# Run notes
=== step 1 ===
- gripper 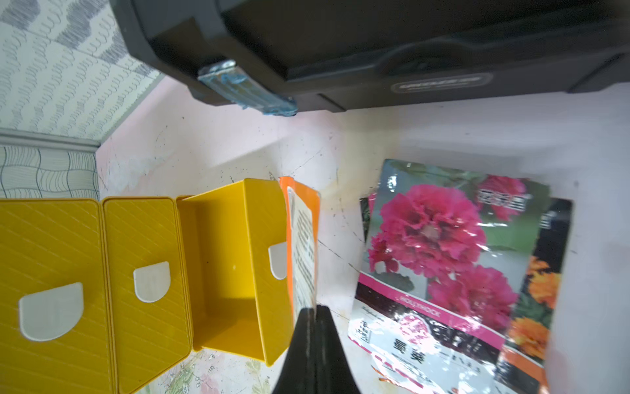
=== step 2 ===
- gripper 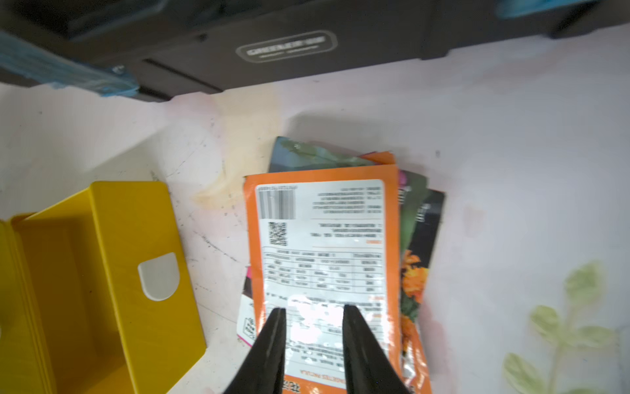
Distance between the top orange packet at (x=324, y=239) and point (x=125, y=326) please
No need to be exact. 18 centimeters
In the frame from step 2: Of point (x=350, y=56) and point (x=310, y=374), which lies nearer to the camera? point (x=350, y=56)
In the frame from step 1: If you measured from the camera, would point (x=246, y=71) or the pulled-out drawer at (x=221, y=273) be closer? point (x=246, y=71)
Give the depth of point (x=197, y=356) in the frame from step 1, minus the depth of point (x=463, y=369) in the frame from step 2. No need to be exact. 24 centimeters
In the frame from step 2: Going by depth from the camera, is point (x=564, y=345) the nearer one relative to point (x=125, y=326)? yes
